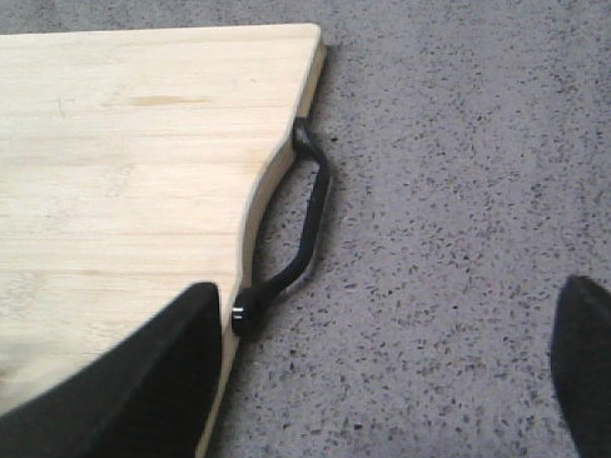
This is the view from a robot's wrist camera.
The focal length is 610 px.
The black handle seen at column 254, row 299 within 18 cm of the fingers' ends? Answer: yep
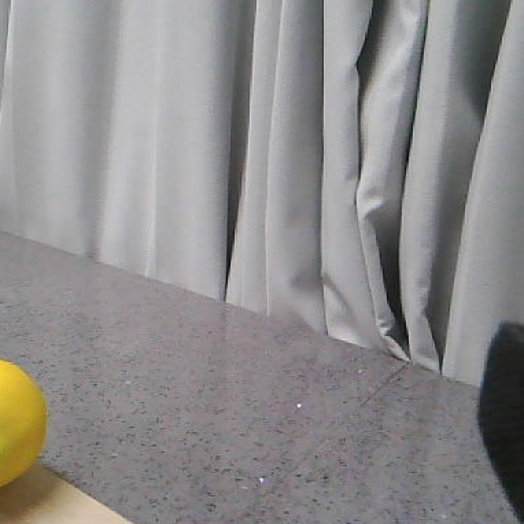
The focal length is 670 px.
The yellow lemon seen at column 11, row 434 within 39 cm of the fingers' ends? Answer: yep
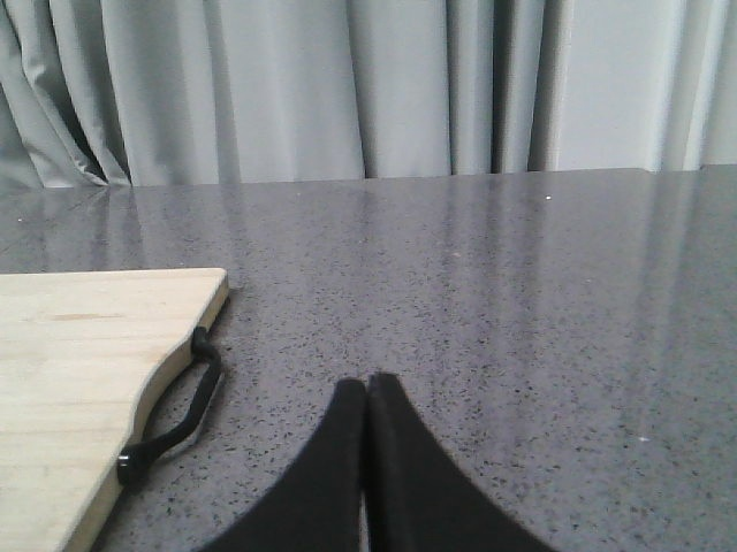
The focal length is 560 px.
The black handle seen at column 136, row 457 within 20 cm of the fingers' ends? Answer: yep
